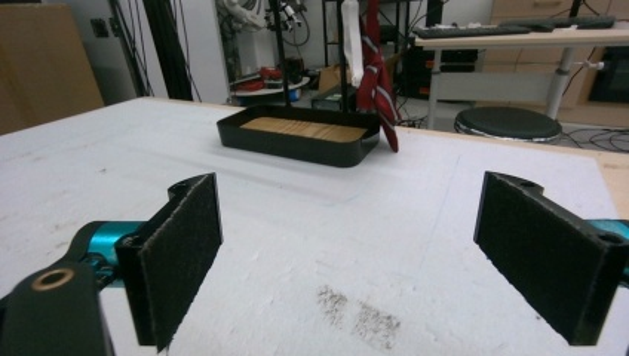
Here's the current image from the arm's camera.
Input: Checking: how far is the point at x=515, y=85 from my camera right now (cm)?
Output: ~166.7 cm
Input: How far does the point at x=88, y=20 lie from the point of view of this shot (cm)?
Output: ~195.1 cm
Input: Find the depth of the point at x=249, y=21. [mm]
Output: ~2657 mm
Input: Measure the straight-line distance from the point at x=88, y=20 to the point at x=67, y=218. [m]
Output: ~2.247 m
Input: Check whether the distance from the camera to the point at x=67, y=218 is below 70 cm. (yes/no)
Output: Yes
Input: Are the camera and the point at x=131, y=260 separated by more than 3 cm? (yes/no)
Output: Yes
